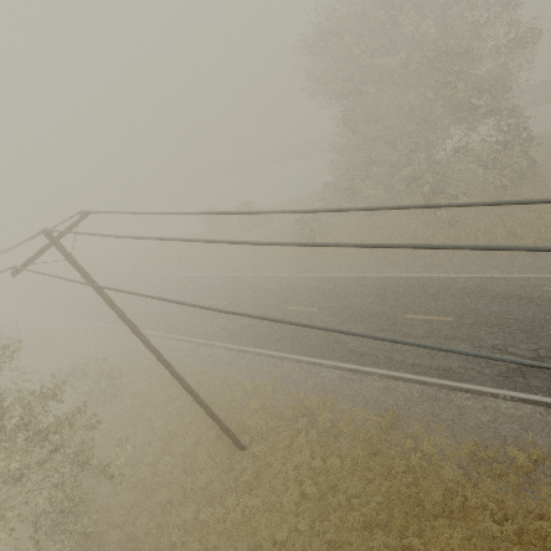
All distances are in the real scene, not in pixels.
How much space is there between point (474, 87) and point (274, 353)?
1679cm

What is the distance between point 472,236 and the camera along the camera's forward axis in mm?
24208

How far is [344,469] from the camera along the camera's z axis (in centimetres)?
1534

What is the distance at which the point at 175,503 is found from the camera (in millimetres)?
16747

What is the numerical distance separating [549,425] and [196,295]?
76.1 feet

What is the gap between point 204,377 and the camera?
22.3m

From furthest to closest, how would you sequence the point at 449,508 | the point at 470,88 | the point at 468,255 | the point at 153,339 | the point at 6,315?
the point at 6,315
the point at 153,339
the point at 468,255
the point at 470,88
the point at 449,508

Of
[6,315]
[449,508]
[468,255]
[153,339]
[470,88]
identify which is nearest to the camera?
[449,508]

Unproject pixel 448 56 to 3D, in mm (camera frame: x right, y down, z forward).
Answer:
(9022, -11540, 21029)

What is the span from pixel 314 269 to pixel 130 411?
14.9 m

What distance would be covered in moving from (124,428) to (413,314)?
16.5 meters

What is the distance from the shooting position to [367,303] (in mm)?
22566

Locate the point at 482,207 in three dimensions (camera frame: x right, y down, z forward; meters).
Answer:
(13.40, -4.48, 26.81)

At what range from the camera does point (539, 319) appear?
17514 mm

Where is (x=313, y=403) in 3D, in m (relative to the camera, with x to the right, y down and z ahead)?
(1.64, 5.79, 18.48)

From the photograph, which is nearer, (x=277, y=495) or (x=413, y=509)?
(x=413, y=509)

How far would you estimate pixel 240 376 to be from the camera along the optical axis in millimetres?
21827

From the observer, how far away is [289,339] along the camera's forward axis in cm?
2254

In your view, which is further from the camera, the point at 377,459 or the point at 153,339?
the point at 153,339

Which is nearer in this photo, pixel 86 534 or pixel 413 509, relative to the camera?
pixel 413 509
